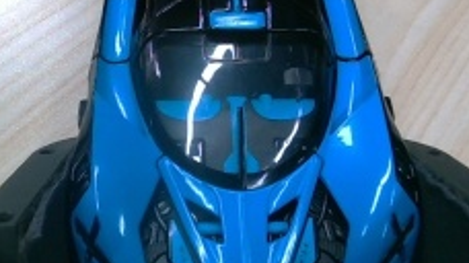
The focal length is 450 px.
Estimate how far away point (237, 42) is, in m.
0.083
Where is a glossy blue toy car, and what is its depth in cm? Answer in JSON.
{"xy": [241, 185], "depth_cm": 7.6}
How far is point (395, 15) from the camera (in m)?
0.141
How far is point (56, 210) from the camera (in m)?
0.073
